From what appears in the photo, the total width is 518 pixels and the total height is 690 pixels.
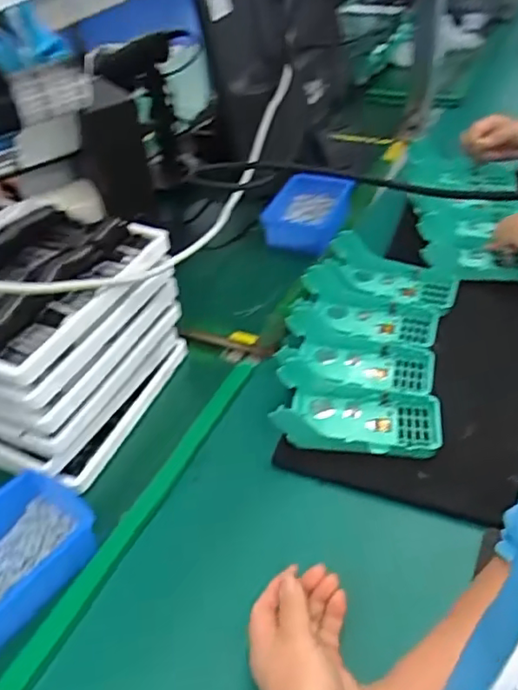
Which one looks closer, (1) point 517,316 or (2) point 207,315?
(2) point 207,315

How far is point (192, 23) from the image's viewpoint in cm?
87.6

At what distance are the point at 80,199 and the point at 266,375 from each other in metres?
0.390

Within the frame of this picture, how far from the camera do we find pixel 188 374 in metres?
0.698

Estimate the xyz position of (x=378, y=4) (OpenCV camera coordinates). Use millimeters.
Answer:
(357, -1017, 1825)

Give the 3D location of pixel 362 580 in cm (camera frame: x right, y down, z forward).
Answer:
(10.1, 22.9, 56.9)

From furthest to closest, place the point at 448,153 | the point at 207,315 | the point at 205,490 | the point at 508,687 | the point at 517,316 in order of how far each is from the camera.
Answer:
the point at 448,153 → the point at 517,316 → the point at 207,315 → the point at 205,490 → the point at 508,687

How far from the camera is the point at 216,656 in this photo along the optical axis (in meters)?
0.548

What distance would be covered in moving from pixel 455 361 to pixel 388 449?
13.16 inches

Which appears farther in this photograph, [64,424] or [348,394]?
[348,394]

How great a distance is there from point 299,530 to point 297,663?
0.191 m

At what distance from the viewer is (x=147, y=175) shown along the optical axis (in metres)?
1.045

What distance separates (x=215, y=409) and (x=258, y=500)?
11.2cm

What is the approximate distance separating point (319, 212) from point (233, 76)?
33.8 cm

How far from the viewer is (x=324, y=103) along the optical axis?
3.241 feet

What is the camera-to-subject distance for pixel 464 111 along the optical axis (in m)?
1.281

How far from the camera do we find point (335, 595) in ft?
1.447

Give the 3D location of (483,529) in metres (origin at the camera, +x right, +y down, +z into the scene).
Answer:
(0.211, 0.174, 0.557)

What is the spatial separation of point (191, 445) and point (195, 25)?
0.626m

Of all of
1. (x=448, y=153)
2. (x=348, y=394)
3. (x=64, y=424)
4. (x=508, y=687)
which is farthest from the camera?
(x=448, y=153)

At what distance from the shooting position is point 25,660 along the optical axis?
1.626ft

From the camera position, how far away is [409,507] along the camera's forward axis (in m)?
0.576

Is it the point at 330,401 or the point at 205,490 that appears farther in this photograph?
the point at 330,401
